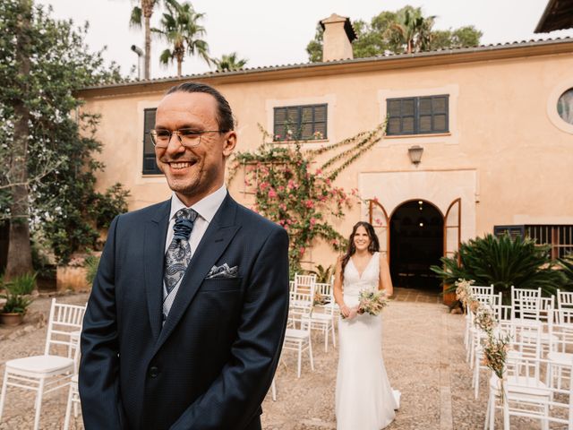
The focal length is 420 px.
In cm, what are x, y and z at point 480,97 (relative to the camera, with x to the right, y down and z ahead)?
(462, -281, 994)

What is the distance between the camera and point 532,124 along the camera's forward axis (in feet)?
31.6

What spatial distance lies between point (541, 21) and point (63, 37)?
39.3ft

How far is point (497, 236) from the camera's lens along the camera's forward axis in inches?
377

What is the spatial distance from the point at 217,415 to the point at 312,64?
417 inches

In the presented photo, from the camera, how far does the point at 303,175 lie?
36.4 feet

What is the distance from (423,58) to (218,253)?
10202mm

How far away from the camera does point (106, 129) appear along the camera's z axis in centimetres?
1288

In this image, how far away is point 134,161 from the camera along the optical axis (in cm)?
1258

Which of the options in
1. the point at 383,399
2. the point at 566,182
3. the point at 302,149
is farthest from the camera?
the point at 302,149

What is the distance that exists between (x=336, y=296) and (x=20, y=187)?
395 inches

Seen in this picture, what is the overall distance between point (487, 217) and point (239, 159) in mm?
6480

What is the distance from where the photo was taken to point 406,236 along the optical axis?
50.1 ft

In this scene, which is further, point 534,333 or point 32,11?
point 32,11

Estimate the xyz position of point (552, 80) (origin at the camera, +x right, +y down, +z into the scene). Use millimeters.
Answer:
(6114, -3093, 9562)

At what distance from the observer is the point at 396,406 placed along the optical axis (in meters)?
4.12

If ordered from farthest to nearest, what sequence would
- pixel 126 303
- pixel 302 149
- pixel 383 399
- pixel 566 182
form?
1. pixel 302 149
2. pixel 566 182
3. pixel 383 399
4. pixel 126 303

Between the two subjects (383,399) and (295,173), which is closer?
(383,399)

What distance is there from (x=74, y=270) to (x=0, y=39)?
6.05 metres

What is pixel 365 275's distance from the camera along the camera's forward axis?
4.30 meters

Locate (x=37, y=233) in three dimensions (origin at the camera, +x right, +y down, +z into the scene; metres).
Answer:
(-7.83, 0.58, 13.08)

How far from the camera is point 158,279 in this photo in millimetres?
1411

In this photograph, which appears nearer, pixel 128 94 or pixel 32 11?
pixel 32 11
